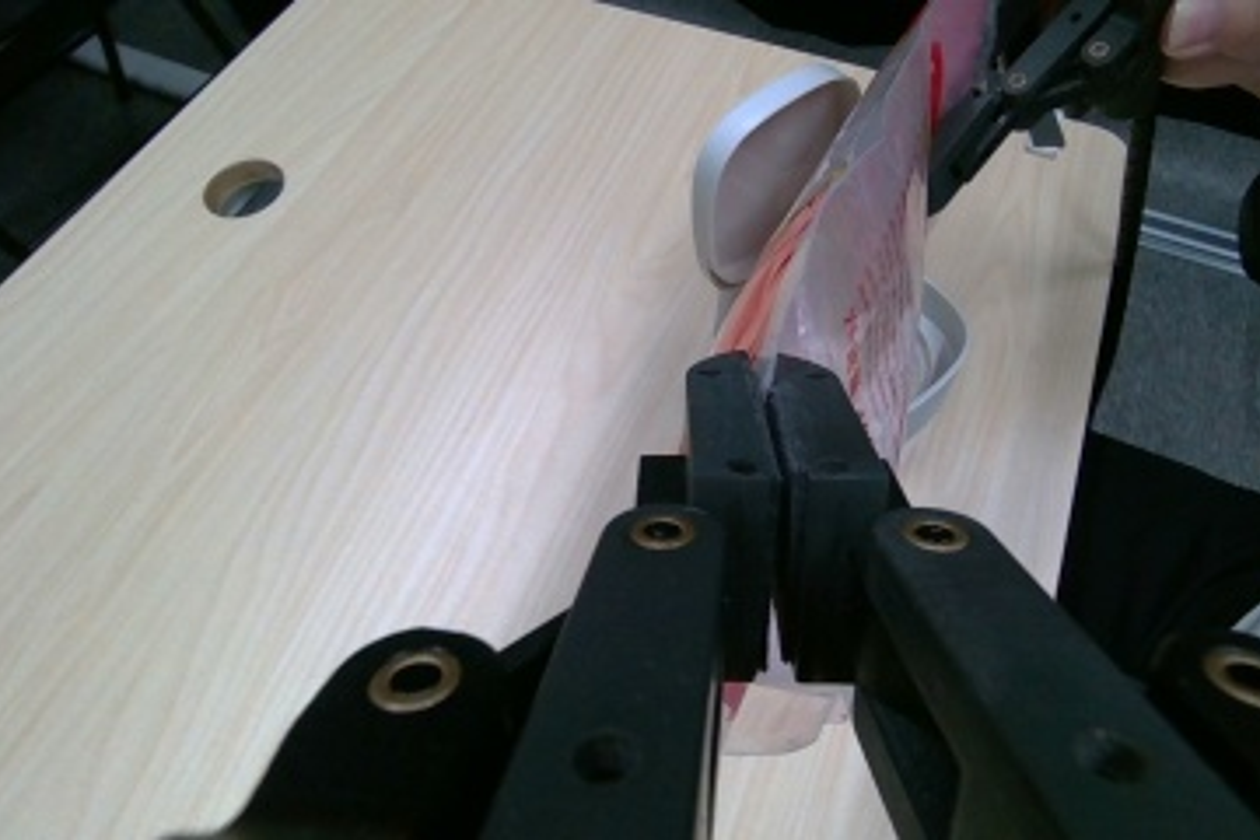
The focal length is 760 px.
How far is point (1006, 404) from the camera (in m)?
0.400
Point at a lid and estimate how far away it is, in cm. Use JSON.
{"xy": [771, 138], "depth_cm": 25.6}
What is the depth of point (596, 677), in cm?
5.7
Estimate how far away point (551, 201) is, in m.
0.465
